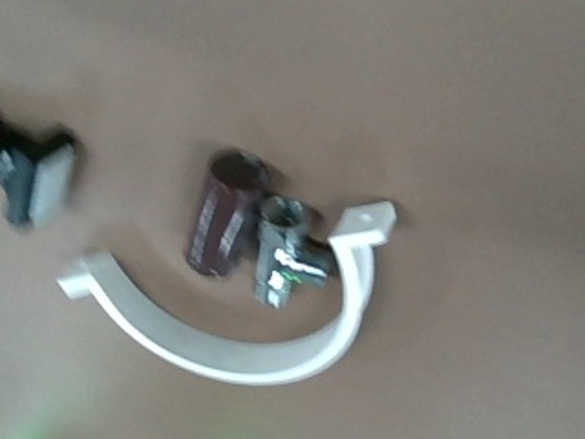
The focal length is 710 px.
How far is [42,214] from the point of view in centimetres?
37.8

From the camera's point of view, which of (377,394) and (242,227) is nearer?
(242,227)

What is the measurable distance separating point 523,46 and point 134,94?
17.8cm

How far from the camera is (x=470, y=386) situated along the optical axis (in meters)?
0.39

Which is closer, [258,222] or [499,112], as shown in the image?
[499,112]

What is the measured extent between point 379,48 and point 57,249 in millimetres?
233

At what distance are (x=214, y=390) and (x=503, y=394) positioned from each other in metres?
0.18

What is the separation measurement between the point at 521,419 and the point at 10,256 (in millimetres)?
318

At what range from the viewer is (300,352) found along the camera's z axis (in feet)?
1.29

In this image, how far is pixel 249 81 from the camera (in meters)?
0.32

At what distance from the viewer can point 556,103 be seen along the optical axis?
28.2 cm

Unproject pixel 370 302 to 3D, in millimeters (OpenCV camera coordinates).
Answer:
(41, 44, 373)

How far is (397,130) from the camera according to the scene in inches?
12.27

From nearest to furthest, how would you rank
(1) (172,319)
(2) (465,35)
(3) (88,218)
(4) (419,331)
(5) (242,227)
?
(2) (465,35), (5) (242,227), (4) (419,331), (3) (88,218), (1) (172,319)

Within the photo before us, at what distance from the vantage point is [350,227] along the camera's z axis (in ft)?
1.08

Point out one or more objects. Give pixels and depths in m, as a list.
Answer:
- black clip [22,167]: 0.348 m
- brown clip [223,213]: 0.334 m

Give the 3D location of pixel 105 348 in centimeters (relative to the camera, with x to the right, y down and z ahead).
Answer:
(-12.2, 8.4, 46.4)

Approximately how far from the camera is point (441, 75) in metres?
0.29
